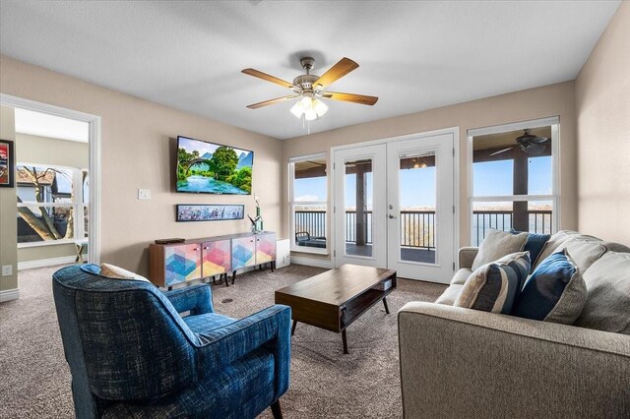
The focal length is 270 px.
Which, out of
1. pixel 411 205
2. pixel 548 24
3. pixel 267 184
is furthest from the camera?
pixel 267 184

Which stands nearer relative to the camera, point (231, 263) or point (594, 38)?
point (594, 38)

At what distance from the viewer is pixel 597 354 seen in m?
0.75

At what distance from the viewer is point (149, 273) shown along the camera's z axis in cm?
343

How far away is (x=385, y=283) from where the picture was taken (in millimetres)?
2637

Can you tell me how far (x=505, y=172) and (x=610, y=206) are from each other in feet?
4.51

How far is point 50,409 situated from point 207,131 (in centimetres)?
346

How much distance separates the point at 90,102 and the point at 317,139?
10.3ft

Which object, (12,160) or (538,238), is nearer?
(538,238)

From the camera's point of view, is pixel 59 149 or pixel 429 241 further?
pixel 59 149

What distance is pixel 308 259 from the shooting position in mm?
4988

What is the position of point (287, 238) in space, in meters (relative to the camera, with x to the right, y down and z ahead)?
(-0.52, 0.56, 5.19)

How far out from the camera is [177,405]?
90 centimetres

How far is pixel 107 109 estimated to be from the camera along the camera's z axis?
10.0 ft

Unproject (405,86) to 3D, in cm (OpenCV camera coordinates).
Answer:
(101, -138, 303)

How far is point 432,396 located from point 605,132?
2557mm

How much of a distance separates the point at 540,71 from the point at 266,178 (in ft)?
13.0

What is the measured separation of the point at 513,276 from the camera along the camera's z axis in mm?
1035

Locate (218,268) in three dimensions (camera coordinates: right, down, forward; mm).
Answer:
(-1312, 793, 3666)

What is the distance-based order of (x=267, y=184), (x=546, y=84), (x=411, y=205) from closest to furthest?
(x=546, y=84) < (x=411, y=205) < (x=267, y=184)

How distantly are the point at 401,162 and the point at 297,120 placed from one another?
1.70m

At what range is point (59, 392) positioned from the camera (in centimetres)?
158

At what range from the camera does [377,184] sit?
4238 millimetres
